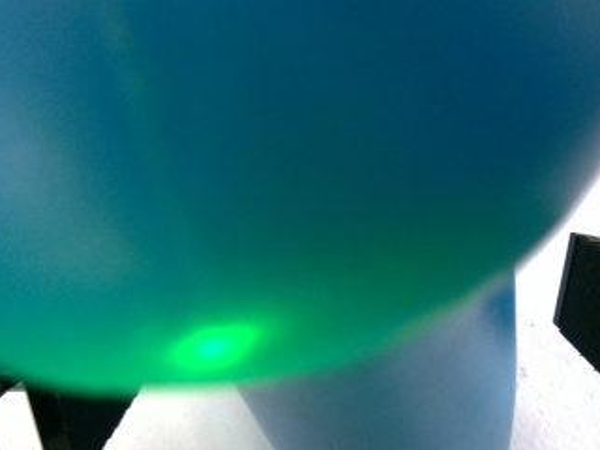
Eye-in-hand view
- depth reading for pixel (x=177, y=409): 16.3 cm
- depth reading for pixel (x=552, y=295): 14.8 cm
- depth reading for pixel (x=559, y=381): 13.1 cm
- depth reading for pixel (x=591, y=192): 17.4 cm
